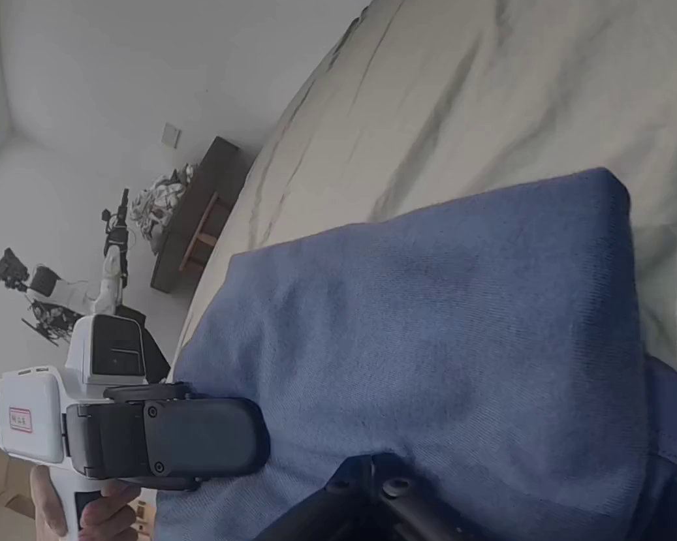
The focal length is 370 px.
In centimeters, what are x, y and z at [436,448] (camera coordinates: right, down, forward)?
(2.6, 4.9, 9.1)

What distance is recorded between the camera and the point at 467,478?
81 millimetres

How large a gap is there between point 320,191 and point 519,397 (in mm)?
372

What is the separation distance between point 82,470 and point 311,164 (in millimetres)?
472

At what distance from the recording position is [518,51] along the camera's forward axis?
0.193 m

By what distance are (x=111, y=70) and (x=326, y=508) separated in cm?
213.3

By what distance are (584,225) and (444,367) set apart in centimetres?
5.2

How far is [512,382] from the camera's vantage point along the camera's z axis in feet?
0.259

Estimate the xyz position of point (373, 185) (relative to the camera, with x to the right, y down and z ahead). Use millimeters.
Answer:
(27, -68, 289)

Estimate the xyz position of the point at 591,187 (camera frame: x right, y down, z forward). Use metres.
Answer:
(0.063, -0.022, 0.078)

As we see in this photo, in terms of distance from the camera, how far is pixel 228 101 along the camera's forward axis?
160.8cm

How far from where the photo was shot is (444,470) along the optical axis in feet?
0.283

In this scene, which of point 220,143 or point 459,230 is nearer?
point 459,230

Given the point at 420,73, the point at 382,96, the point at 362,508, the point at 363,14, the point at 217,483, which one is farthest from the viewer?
the point at 363,14

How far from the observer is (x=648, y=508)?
5.1 cm

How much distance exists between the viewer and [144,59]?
56.38 inches

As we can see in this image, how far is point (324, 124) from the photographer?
23.45 inches

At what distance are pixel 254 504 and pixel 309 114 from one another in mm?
822

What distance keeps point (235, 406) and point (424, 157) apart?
189 mm

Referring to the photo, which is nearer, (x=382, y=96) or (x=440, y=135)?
(x=440, y=135)

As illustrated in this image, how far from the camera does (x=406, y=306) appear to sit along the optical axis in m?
0.110

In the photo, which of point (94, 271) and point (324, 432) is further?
point (94, 271)

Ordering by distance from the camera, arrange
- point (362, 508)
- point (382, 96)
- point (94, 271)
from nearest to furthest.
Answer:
point (362, 508) < point (382, 96) < point (94, 271)
